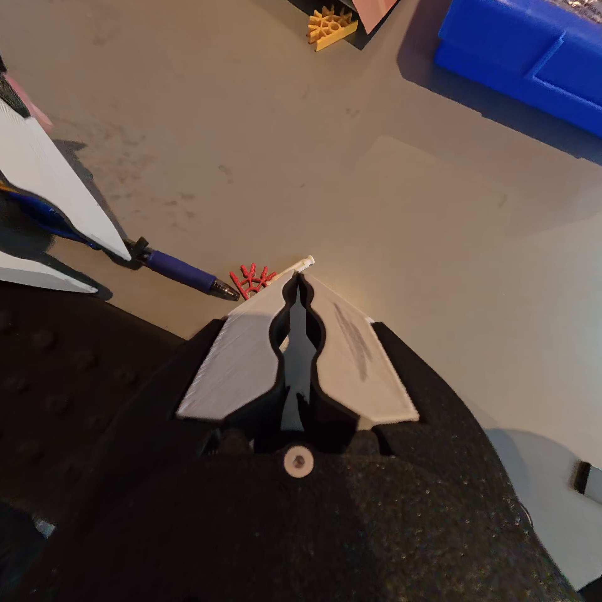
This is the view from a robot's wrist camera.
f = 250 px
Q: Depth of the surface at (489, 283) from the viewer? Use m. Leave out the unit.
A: 0.17
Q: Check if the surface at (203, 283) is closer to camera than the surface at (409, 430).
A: no
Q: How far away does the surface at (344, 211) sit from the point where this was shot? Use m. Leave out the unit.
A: 0.17
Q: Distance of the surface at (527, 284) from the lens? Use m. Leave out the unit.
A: 0.17
